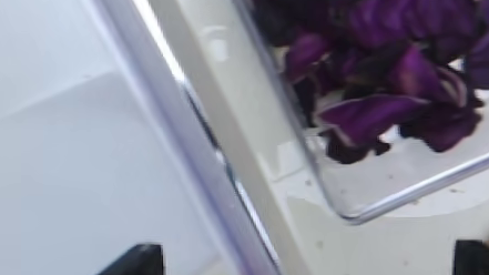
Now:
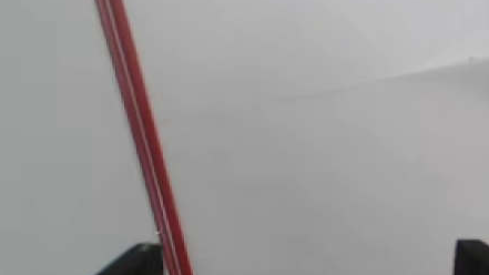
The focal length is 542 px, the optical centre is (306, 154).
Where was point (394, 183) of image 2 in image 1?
[56, 218]
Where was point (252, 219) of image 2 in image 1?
out of view
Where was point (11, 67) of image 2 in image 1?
out of view
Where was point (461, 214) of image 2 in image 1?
[139, 231]
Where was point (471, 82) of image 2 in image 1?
[95, 98]
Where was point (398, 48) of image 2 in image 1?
[3, 81]
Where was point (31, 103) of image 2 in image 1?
out of view
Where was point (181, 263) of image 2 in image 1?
out of view
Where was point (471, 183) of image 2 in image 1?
[137, 198]
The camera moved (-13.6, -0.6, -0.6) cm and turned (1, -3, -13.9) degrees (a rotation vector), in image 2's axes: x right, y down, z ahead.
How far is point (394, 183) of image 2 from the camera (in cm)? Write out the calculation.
In image 1: (56, 218)
Lens distortion: small
Without the rotation = (56, 218) rotated by (-1, 3, 13.9) degrees = (80, 169)
Disparity in x = 80 - 394 = -314 px
Pixels from centre = 80 - 306 = -226 px
Depth = (focal length · move right - pixels from centre · move ahead) / disparity = (542 · (-13.6) - (-226) · (-0.6)) / (-314) = (-7371.2 - 135.6) / (-314) = -7506.8 / (-314) = 23.9 cm
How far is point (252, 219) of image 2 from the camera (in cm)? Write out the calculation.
In image 1: out of view, so can't triangulate
Depth ≈ 24.6 cm
